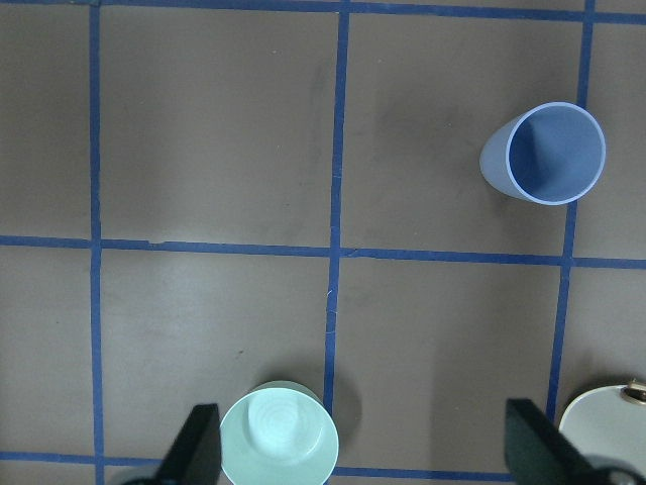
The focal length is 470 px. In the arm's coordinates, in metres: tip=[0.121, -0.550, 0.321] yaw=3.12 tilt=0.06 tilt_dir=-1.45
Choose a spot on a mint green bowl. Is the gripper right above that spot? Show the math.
Mint green bowl: at (280, 440)
Going straight down, the gripper lands at: (340, 282)
Gap right in the image ≈ -0.068 m
Gap up in the image ≈ -0.171 m
Image right, in the arm's axes = (cos(yaw), sin(yaw)) = (cos(3.12), sin(3.12)) = (-1.000, 0.022)
Image up, in the arm's axes = (-sin(yaw), cos(yaw)) = (-0.022, -1.000)
Move = gap right × image right + gap up × image up = -0.068 × (-1.000, 0.022) + (-0.171) × (-0.022, -1.000) = (0.072, 0.170) m
New position = tip + move = (0.121, -0.550) + (0.072, 0.170) = (0.193, -0.380) m
Distance to move = √(0.072² + 0.170²) = 0.185 m
Lined up (within 0.02 m)? 0.185 ≥ 0.02, so no
